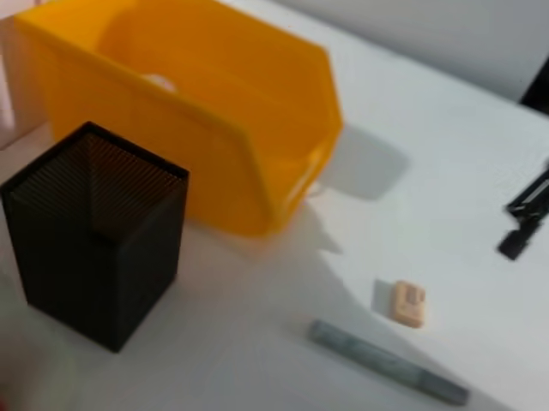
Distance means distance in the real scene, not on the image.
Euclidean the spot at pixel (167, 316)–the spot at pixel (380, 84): 49.9 cm
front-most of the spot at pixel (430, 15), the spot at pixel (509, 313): The spot at pixel (509, 313)
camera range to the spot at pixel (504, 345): 43.9 cm
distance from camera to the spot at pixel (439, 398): 38.6 cm
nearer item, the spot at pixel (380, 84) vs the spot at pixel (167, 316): The spot at pixel (167, 316)
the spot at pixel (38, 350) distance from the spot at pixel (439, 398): 28.1 cm
